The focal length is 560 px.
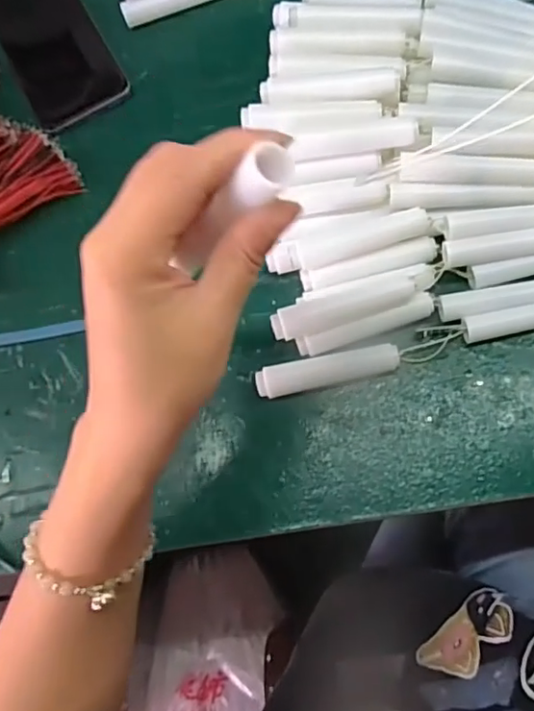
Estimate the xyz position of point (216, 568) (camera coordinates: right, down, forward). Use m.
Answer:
(-0.088, 0.386, 1.023)

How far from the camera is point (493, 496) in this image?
12.69 inches

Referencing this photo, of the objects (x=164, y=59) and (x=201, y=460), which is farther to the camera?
(x=164, y=59)

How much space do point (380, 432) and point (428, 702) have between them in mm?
170

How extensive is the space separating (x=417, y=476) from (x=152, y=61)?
371 mm

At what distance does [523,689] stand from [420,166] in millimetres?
328

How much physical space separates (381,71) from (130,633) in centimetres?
36.8

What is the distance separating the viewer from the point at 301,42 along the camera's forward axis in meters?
0.373

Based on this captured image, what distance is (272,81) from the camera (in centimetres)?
37.0

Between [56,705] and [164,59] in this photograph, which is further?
[164,59]

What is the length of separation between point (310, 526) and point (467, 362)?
0.142m

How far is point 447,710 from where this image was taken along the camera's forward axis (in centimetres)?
31.7

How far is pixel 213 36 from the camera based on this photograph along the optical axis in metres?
0.458

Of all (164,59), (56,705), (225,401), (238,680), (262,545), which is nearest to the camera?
(56,705)

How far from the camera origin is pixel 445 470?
331mm

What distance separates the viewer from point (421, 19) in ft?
1.204

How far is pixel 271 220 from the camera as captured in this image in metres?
0.208

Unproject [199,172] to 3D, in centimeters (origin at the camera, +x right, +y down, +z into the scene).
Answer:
(-2.2, -6.1, 19.5)

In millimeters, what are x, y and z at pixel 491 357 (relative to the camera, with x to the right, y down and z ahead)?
(143, 2, 345)

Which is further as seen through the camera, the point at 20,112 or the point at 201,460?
the point at 20,112

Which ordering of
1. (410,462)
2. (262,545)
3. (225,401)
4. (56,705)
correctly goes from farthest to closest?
(262,545) > (225,401) > (410,462) > (56,705)

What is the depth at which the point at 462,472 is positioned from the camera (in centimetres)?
32.9

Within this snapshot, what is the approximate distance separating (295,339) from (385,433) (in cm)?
8.1
